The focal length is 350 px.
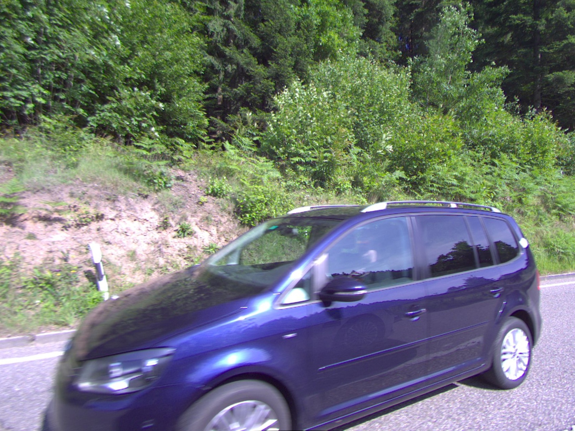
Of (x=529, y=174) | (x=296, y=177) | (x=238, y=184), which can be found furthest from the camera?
(x=529, y=174)

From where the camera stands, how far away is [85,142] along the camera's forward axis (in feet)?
27.3

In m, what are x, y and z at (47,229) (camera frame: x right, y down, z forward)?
(-3.77, 0.22, 5.72)

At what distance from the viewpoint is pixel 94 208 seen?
6.19 metres

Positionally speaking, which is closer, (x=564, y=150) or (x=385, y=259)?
(x=385, y=259)

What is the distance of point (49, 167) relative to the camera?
21.9 ft

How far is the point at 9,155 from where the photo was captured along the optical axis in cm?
647

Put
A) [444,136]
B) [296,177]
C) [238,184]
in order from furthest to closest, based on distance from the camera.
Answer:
[444,136]
[296,177]
[238,184]

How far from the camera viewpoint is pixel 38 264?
205 inches

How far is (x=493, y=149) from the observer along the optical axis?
14.5m

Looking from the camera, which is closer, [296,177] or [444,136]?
[296,177]

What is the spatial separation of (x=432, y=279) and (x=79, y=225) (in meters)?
5.66

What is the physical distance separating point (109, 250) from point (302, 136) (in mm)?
5324

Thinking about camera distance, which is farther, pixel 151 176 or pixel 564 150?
pixel 564 150

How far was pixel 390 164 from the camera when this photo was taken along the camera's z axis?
11.5 meters

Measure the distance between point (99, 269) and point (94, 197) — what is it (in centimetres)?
159

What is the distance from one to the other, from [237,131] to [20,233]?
19.5 ft

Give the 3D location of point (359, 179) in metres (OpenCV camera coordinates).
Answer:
(2.03, -0.97, 9.85)

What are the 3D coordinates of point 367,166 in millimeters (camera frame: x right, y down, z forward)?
(2266, -1336, 9893)

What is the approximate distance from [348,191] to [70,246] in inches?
257

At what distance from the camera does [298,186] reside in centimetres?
909

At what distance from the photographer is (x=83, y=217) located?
6067 millimetres

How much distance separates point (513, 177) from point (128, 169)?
13.8 metres
